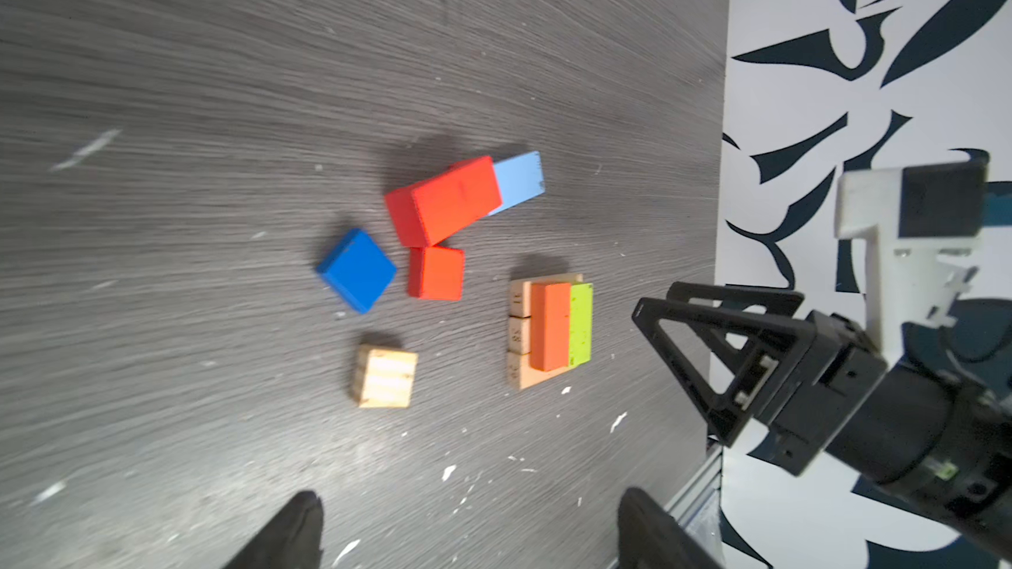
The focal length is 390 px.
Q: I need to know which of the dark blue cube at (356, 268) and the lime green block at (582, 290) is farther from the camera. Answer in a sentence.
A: The lime green block is further away.
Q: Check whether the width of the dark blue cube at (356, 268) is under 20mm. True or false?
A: false
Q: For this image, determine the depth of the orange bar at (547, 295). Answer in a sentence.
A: It's about 277mm away.
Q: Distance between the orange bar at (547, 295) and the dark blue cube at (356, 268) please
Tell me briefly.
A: About 139mm.
